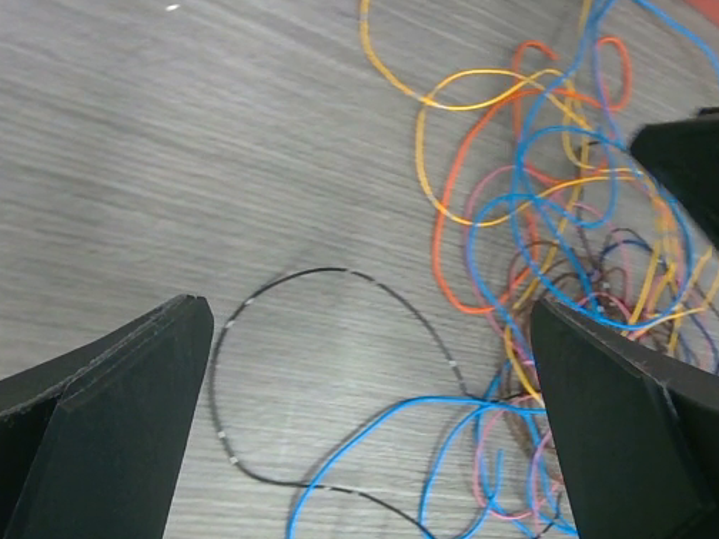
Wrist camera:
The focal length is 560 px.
Let me know the depth of point [646, 183]. (Unit: meters)
0.342
Work out how far point [686, 466] is from the camera's viewpoint. (Unit: meters)
0.076
What's the depth of point [72, 119] in this frame (meters)?
0.219
In this image, is point [532, 26] over 0.2 m away from the camera?
Yep
